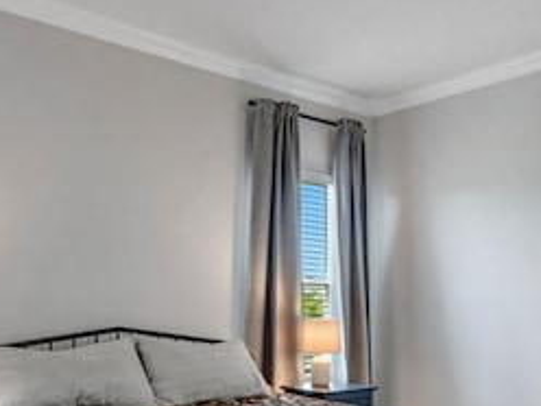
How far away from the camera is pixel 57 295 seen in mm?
3446

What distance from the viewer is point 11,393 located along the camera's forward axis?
270 cm

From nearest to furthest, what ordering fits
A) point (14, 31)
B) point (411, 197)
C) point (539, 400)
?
point (14, 31) → point (539, 400) → point (411, 197)

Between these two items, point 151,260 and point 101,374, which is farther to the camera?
point 151,260

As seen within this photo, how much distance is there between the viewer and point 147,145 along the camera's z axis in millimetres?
4007

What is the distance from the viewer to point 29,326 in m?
3.31

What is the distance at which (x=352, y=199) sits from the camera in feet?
16.6

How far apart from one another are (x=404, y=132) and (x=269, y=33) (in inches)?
65.1

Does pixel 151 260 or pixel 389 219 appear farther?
pixel 389 219

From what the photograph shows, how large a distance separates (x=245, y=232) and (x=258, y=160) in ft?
1.62

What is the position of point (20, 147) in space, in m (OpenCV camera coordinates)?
(-1.34, -0.29, 3.44)

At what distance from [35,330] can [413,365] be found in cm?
293

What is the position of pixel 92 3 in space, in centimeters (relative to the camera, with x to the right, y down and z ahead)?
(-98, -106, 365)

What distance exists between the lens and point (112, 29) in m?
3.88

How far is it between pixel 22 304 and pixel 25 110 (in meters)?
1.04

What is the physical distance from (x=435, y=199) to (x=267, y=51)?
5.61 ft

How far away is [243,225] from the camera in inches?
176

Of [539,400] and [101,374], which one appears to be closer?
[101,374]

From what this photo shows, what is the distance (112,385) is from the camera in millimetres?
2967

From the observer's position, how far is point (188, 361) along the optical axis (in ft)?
11.3

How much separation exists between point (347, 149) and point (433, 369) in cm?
178

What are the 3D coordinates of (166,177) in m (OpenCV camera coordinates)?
(-0.66, -0.14, 4.08)

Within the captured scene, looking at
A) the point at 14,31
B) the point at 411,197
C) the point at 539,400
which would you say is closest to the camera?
the point at 14,31
